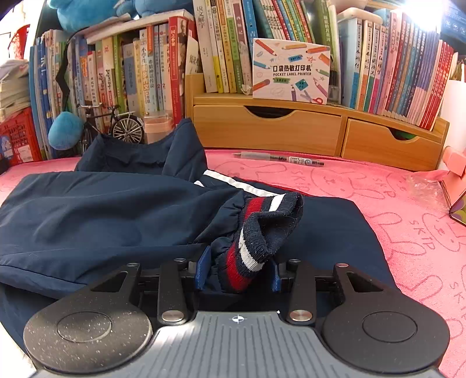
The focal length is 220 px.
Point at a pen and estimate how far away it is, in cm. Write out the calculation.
Position in the image: (251, 155)
Edges: (233, 153), (324, 163)
Size in the image = sqrt((324 - 233)**2 + (163 - 153)**2) = 92 px
True size ~ 14.0 cm
Distance from the camera = focal length * true size / size in the image = 220 * 14.0 / 92 = 33.5 cm
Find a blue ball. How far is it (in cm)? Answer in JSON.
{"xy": [65, 131], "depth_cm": 29.6}
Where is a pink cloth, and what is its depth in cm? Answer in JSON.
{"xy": [423, 244], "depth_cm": 17.3}
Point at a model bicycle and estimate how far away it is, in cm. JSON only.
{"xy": [127, 128], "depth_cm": 34.6}
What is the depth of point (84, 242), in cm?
13.8
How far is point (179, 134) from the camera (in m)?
0.23
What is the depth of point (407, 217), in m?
0.21
